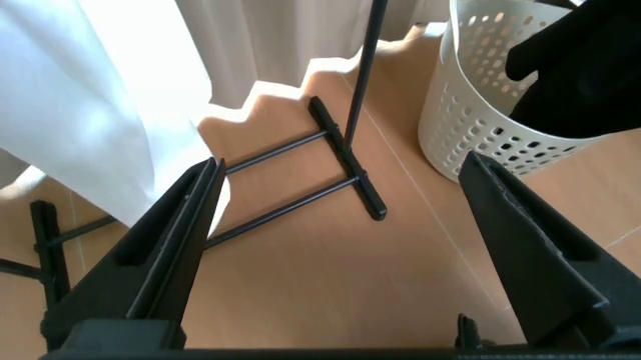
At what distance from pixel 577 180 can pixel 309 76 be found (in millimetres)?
828

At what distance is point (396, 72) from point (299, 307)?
30.21 inches

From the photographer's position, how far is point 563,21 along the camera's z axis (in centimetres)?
55.4

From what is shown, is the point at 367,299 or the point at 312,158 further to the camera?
the point at 312,158

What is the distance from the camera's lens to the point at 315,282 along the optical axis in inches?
30.35

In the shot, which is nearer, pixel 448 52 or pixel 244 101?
pixel 448 52

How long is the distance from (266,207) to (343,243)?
0.213 meters

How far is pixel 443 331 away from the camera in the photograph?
2.396 ft

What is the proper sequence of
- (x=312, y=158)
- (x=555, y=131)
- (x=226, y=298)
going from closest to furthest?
(x=555, y=131)
(x=226, y=298)
(x=312, y=158)

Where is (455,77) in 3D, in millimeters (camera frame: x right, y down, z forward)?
(260, -195, 619)

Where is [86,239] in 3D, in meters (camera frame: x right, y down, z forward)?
(-0.575, 0.148, 0.810)

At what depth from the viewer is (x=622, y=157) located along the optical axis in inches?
37.21

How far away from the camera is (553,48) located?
576 millimetres

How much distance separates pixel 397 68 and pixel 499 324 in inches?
30.76

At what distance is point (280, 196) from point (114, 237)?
1.401 feet

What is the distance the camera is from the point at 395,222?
83.6 centimetres

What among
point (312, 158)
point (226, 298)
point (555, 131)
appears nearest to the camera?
point (555, 131)

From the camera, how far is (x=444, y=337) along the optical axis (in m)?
0.724

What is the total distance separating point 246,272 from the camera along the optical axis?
0.777 metres

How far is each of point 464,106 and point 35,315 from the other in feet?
3.369

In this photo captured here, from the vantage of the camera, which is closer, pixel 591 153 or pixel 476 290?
pixel 476 290

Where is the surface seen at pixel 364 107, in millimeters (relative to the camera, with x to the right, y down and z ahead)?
(139, -220, 991)

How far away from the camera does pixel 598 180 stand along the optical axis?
0.909 m
